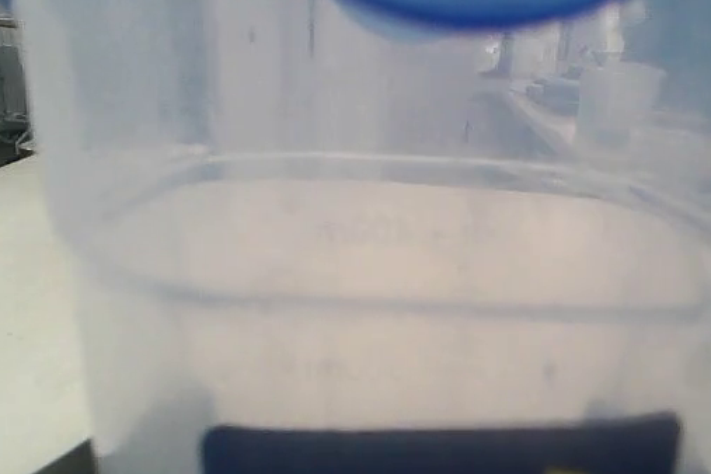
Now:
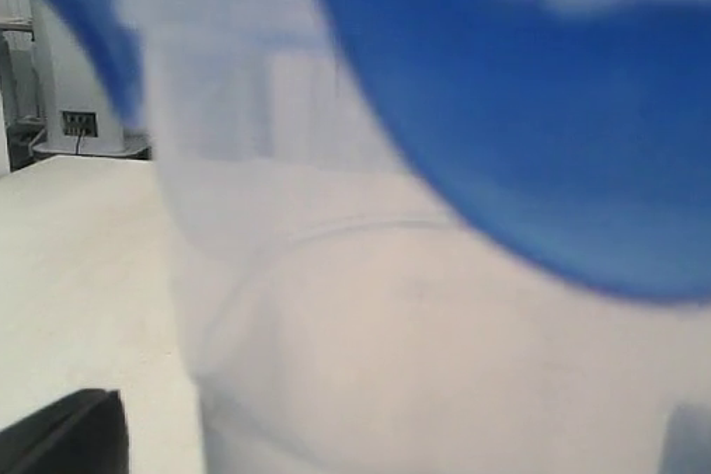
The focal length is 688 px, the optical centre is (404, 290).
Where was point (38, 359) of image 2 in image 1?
[11, 364]
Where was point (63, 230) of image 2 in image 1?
[42, 232]
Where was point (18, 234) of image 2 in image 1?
out of view
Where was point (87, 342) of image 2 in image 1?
[62, 347]
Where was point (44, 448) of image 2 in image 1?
on the gripper
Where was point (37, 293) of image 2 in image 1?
[12, 297]
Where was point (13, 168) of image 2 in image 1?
out of view
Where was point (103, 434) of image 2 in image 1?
on the gripper
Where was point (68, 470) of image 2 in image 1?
on the gripper
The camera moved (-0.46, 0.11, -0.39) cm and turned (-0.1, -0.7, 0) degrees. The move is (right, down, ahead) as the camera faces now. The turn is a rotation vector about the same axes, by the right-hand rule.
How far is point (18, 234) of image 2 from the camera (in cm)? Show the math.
Same point in image 1: out of view, so can't triangulate
Depth by eye ≈ 47.8 cm
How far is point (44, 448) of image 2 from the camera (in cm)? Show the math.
Same point in image 1: it moves with the camera, so can't triangulate
Depth by eye ≈ 9.4 cm
